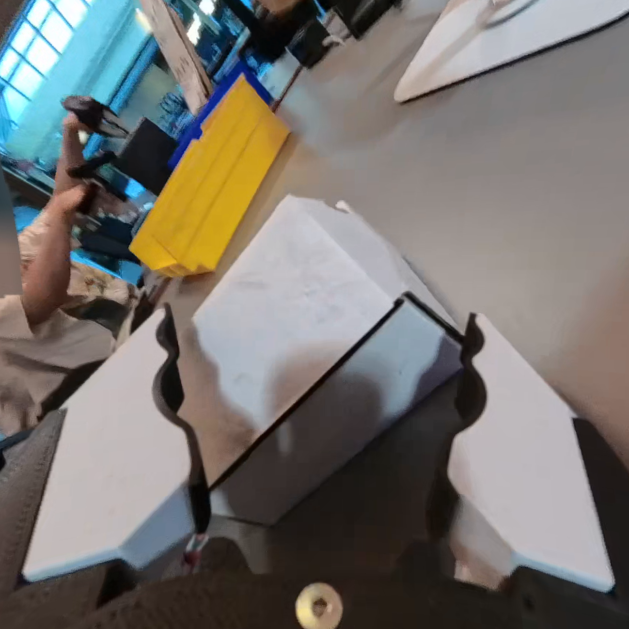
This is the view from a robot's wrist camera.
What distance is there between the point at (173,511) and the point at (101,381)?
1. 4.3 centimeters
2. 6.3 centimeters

1. 4.3 centimeters

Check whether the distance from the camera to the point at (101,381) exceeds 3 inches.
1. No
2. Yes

2. Yes

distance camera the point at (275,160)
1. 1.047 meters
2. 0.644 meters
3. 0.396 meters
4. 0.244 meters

2. 0.644 meters

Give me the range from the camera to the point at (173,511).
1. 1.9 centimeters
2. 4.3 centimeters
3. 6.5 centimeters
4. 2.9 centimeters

3. 6.5 centimeters

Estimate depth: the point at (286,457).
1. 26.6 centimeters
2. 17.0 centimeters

2. 17.0 centimeters

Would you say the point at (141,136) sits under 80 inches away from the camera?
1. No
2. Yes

2. Yes

